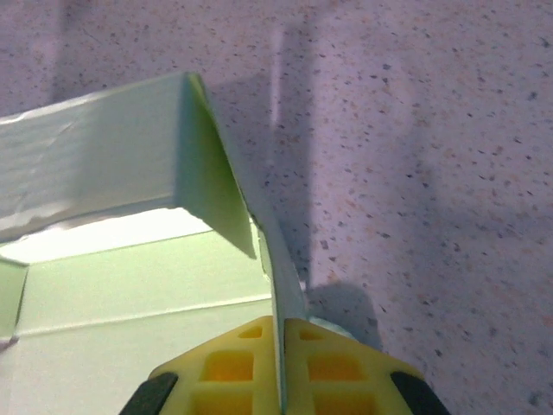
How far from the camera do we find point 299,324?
0.085 meters

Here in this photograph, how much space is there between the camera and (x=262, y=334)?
3.16 inches

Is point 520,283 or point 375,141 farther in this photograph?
point 375,141

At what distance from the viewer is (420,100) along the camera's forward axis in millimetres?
175

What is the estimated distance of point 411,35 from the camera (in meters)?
0.190

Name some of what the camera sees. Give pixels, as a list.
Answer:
- paper box (104, 173)

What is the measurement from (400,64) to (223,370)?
180mm

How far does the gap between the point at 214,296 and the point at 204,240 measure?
28mm

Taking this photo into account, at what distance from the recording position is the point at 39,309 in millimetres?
178

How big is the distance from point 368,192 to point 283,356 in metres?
0.112

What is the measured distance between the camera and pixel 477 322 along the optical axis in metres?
0.137

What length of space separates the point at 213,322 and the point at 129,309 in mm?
46

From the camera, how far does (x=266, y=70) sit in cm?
20.3

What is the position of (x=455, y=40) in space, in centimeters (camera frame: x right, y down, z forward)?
(9.7, -9.3, 18.3)

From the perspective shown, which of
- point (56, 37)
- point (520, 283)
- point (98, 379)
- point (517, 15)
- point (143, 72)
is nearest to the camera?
point (520, 283)

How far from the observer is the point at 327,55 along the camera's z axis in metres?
0.197

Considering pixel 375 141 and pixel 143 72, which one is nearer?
pixel 375 141

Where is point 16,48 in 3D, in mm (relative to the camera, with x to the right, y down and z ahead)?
(-205, -127, 263)
